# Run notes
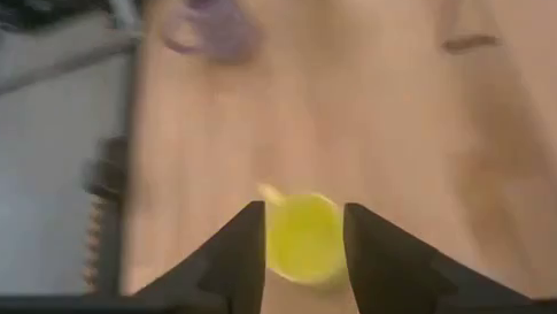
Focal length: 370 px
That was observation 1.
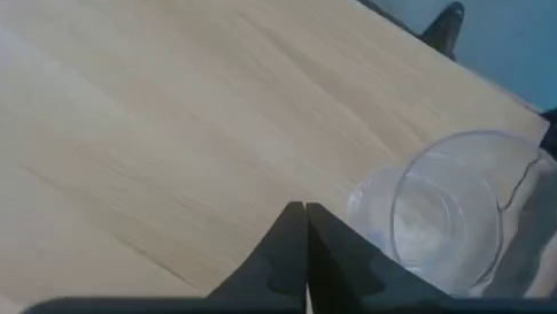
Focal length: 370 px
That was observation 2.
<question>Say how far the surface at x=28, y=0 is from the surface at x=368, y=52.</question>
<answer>201 mm</answer>
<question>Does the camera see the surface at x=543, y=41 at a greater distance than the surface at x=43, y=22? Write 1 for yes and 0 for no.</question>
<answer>1</answer>
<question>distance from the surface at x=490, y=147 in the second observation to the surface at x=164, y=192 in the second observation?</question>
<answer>198 mm</answer>
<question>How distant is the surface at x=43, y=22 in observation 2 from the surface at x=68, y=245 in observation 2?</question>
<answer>212 mm</answer>
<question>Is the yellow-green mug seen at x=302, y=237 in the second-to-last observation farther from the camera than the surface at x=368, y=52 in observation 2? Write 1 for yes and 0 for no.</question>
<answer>1</answer>
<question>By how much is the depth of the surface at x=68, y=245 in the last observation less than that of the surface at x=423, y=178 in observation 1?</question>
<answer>93 mm</answer>
